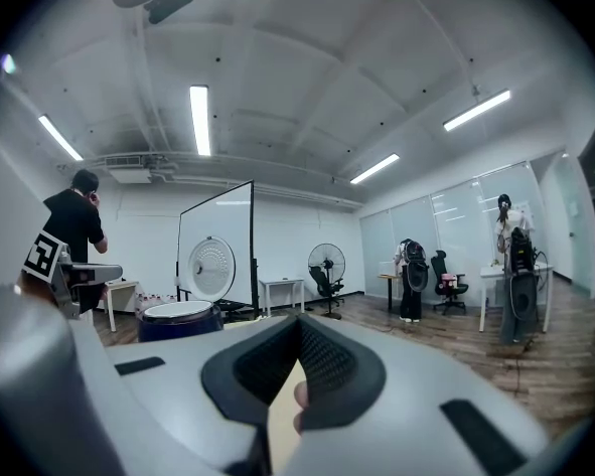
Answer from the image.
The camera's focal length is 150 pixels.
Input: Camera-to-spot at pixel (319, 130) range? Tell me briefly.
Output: Around 2.81 meters.
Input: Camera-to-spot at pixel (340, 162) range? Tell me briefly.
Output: Around 3.83 meters.
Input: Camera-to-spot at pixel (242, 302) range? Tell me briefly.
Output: Around 0.97 meters.
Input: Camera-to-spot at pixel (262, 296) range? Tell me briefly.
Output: Around 3.14 meters.
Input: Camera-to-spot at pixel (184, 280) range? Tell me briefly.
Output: Around 1.35 meters.
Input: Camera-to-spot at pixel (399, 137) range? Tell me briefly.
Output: Around 2.60 meters.
